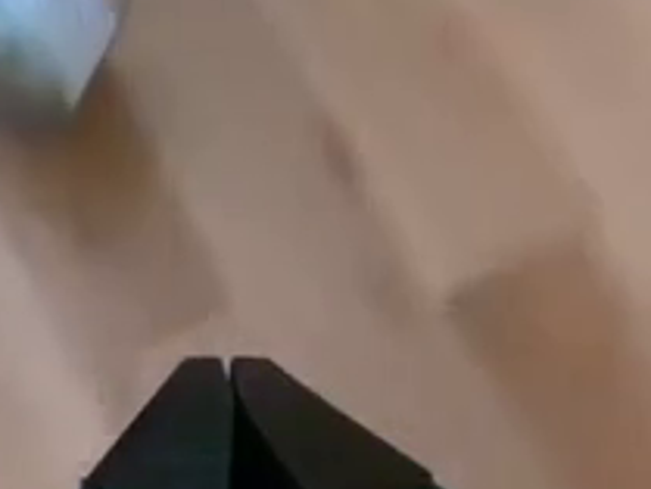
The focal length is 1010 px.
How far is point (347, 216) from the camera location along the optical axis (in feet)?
0.839

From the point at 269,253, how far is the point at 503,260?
56 millimetres

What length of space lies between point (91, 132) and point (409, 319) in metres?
0.094

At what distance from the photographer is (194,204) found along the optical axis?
255 millimetres

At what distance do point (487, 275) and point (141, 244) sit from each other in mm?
84

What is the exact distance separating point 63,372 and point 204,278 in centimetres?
4.1

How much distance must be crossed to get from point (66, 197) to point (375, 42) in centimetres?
9.0

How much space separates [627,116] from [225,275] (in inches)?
4.20

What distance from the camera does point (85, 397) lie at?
24.0cm

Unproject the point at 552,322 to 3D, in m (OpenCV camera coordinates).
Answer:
(0.051, 0.018, 0.250)

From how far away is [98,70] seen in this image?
0.265 metres

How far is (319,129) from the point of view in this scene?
0.262m

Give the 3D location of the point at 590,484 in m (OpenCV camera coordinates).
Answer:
(0.057, 0.053, 0.240)

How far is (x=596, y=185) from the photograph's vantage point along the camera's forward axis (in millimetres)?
260

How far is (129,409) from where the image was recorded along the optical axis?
24.0 centimetres

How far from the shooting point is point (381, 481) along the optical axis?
0.255 ft

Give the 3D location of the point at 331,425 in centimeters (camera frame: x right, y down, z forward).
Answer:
(0.0, 1.6, 8.9)

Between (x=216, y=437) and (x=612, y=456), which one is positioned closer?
(x=216, y=437)

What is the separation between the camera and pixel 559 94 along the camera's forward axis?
26.7 centimetres
